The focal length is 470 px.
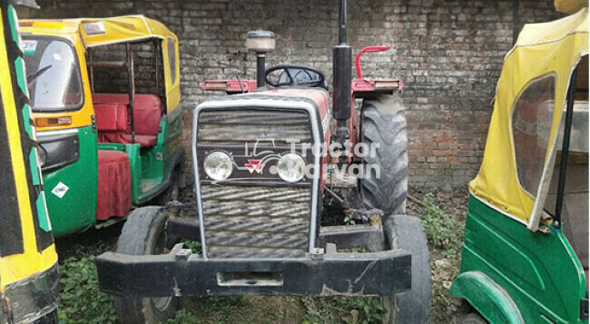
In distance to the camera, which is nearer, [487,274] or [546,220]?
[546,220]

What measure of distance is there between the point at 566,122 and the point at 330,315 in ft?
6.98

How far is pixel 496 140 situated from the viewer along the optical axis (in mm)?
2900

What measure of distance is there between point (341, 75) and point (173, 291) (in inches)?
70.9

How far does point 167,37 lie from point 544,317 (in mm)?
5066

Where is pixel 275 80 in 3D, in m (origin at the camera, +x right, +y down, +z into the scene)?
(-0.27, -1.15, 6.65)

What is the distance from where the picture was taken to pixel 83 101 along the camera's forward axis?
4.23m

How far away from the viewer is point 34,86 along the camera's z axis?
3996 millimetres

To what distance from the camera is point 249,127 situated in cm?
254

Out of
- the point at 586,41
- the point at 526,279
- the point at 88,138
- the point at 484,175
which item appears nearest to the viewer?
the point at 586,41

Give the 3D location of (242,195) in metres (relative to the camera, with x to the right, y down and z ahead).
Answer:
(-0.29, 0.18, 2.58)

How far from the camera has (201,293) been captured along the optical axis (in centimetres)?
246

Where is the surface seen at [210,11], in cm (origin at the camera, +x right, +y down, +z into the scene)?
(-118, -209, 656)

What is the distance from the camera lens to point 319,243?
2.99 metres

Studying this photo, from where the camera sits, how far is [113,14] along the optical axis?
6.61 meters

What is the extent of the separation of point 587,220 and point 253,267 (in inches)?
87.6

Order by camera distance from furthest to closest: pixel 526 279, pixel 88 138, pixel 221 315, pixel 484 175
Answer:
pixel 88 138 → pixel 221 315 → pixel 484 175 → pixel 526 279

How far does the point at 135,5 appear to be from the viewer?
6.59 metres

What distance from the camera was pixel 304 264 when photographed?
2.44 m

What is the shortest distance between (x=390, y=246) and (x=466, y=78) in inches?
175

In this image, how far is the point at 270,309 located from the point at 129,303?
3.67 feet

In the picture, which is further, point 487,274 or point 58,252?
point 58,252

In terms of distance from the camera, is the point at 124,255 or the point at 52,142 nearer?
the point at 124,255
